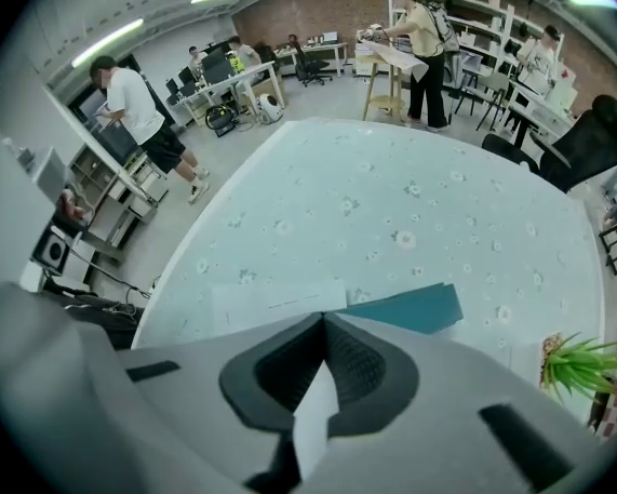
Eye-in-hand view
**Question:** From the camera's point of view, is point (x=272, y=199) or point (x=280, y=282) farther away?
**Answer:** point (x=272, y=199)

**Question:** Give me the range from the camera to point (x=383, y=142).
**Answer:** roughly 23.3 centimetres

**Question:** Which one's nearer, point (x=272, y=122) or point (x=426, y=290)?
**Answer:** point (x=426, y=290)

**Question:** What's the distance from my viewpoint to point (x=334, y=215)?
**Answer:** roughly 19.6 centimetres

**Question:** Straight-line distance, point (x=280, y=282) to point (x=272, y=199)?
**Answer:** roughly 12.3 centimetres

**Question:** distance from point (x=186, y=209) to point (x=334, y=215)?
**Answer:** roughly 201.5 centimetres

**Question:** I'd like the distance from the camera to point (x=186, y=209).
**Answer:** roughly 158.8 centimetres

